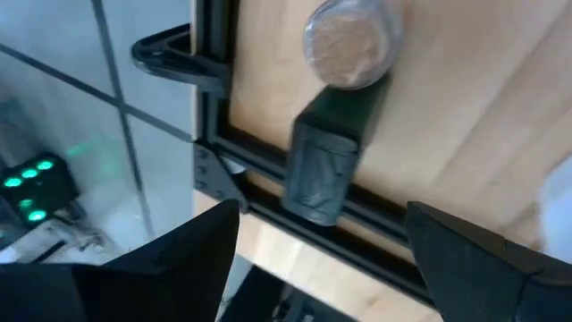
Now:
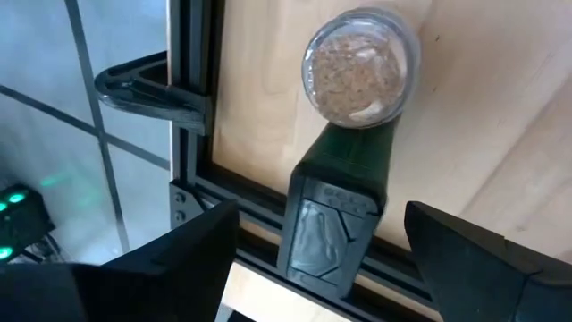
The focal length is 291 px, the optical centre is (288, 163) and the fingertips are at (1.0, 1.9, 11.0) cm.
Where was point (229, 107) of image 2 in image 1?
[244, 75]
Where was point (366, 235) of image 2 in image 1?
[348, 170]
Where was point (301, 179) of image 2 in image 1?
[301, 126]
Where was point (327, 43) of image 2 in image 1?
[323, 19]
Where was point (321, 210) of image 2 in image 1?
[315, 151]
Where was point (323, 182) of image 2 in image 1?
[316, 128]
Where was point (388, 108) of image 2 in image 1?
[372, 72]
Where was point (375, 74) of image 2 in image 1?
[361, 44]
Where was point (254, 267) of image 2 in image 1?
[264, 218]
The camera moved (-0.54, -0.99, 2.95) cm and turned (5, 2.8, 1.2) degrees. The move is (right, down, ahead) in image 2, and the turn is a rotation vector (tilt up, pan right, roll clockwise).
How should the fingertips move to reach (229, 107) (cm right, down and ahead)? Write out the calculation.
Same point in image 1: (244, 75)
Lens distortion: small
With the camera's turn undone = (244, 75) rotated by (-5, -2.8, -1.2) degrees = (229, 103)
Shift in y = 103 - 107 = -4 px, too small to triangulate
Depth ≈ 19.0 cm
Right of the camera = (x - centre x) * depth / focal length = (229 - 288) * 19.0 / 291 = -3.9 cm
Down from the camera = (y - centre y) * depth / focal length = (107 - 163) * 19.0 / 291 = -3.7 cm
Offset = (right, down, depth) - fingertips = (-3.9, -3.7, 19.0) - (1.0, 1.9, 11.0) = (-4.9, -5.6, 8.0) cm
Would closing now pinch that exact spot? no
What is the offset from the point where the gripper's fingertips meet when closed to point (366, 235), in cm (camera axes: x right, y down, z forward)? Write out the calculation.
Same point in image 1: (348, 170)
Lens distortion: small
With the camera's turn undone = (348, 170) rotated by (-5, -2.8, -1.2) degrees = (334, 194)
Shift in y = 194 - 235 = -41 px
Pixels from centre = 194 - 163 = 31 px
Depth = (focal length * move down - pixels from centre * move ahead) / shift = (291 * (-0.99) - 31 * 2.95) / (-41) = (-288.09 - 91.45) / (-41) = -379.54 / (-41) = 9.3 cm
Right of the camera = (x - centre x) * depth / focal length = (366 - 288) * 9.3 / 291 = 2.5 cm
Down from the camera = (y - centre y) * depth / focal length = (235 - 163) * 9.3 / 291 = 2.3 cm
Offset = (right, down, depth) - fingertips = (2.5, 2.3, 9.3) - (1.0, 1.9, 11.0) = (1.5, 0.4, -1.7) cm
Would closing now pinch that exact spot? yes
